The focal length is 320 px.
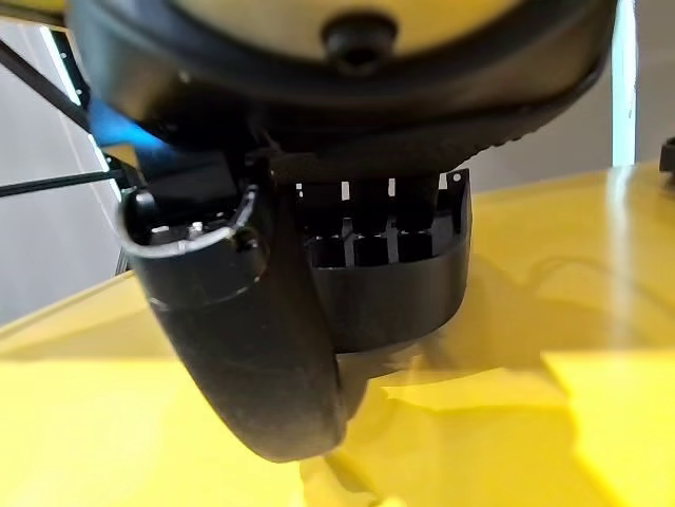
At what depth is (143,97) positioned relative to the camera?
49 millimetres

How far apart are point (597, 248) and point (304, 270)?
21.3 cm

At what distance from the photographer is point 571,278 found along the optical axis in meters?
0.171

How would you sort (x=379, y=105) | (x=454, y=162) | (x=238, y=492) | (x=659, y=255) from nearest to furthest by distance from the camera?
(x=379, y=105), (x=454, y=162), (x=238, y=492), (x=659, y=255)

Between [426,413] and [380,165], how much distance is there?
0.090 m

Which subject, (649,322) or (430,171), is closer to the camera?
(430,171)

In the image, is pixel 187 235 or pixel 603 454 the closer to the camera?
pixel 187 235

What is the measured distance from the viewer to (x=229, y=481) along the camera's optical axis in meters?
0.109

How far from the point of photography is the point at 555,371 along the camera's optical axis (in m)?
0.118

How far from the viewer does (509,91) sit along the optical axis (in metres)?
0.052

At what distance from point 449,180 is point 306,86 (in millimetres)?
101

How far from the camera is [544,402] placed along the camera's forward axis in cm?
10.8

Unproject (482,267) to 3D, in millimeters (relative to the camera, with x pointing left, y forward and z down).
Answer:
(-95, 207, 2)

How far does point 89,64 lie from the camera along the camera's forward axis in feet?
0.158

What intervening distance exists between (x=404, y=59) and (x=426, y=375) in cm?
11.3

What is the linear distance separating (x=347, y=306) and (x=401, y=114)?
0.069m

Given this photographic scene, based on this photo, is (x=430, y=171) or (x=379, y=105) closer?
(x=379, y=105)

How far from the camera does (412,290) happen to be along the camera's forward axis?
11.0cm

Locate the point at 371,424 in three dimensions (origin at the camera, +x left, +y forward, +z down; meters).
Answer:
(-0.013, 0.116, 0.058)

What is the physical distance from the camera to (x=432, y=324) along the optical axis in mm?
120

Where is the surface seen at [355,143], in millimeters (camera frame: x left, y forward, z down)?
(-4, 61, -23)

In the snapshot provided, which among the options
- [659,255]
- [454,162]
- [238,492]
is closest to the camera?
[454,162]
